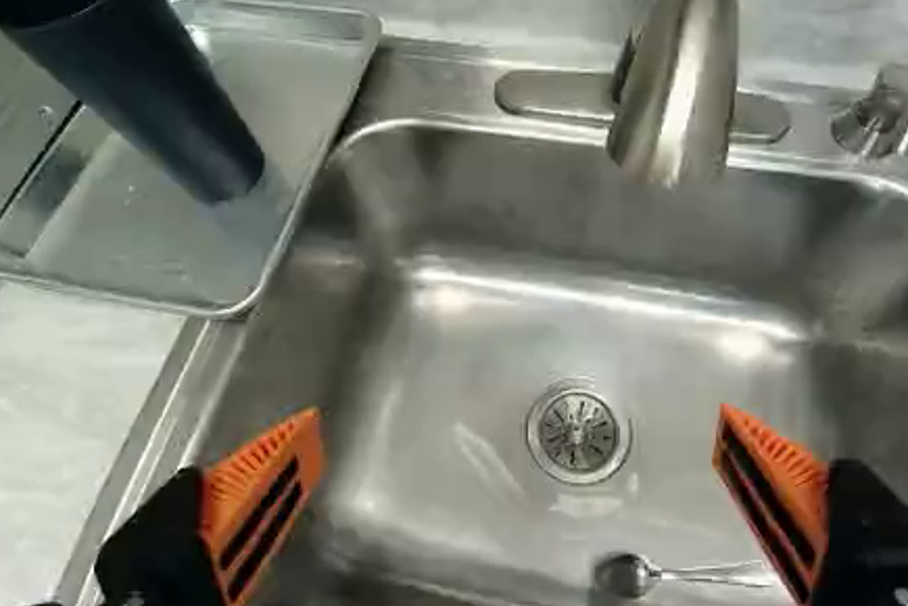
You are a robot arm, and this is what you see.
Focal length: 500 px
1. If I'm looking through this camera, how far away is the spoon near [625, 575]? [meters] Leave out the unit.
0.487
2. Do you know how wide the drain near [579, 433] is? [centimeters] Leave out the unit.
11.0
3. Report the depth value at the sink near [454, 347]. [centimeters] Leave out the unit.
58.2
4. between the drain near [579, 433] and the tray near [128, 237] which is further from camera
drain
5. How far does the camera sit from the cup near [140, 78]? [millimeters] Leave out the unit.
306
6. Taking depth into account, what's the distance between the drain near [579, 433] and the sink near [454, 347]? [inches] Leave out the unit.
6.7
